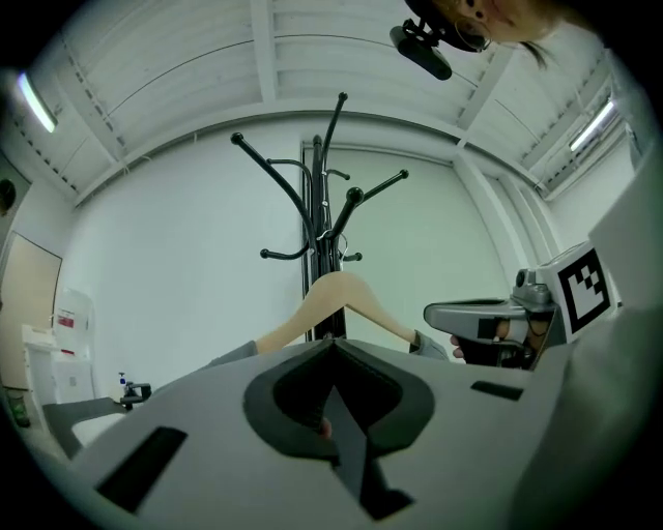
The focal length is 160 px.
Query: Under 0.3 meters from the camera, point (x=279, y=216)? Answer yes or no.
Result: no
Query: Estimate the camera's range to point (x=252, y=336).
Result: Point (x=252, y=336) sits 0.561 meters from the camera.
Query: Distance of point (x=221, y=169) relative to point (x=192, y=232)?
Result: Point (x=192, y=232) and point (x=221, y=169) sit about 0.472 meters from each other.
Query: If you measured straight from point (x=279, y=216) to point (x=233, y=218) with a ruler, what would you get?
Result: Point (x=279, y=216) and point (x=233, y=218) sit about 0.237 meters from each other.
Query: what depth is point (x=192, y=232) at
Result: The distance from the camera to point (x=192, y=232) is 0.642 meters.
